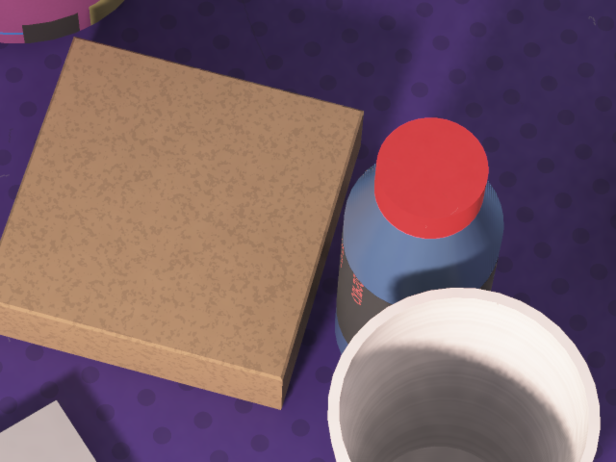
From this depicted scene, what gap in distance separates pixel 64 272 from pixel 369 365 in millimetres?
112

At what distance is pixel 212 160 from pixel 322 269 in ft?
0.159

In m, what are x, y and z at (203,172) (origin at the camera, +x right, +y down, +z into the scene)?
(-0.032, -0.018, 0.776)

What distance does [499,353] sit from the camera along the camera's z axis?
0.710 metres

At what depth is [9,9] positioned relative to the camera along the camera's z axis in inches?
31.30

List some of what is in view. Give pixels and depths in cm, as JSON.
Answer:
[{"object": "bottle", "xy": [417, 223], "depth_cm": 68.1}]

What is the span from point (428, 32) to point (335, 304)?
101mm

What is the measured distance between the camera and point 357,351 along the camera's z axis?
68.2cm

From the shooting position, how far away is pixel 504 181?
0.806 meters

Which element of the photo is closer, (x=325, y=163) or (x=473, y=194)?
(x=473, y=194)

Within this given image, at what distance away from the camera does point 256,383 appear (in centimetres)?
75.6

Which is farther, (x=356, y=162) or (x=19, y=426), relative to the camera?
(x=356, y=162)

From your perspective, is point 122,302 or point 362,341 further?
point 122,302

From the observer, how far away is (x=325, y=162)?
77.8cm

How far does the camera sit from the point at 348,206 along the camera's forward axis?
2.338 ft

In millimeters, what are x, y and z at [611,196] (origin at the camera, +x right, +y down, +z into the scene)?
(96, -11, 804)

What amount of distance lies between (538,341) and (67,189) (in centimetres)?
16.3

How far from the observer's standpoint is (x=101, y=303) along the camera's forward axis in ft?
2.484
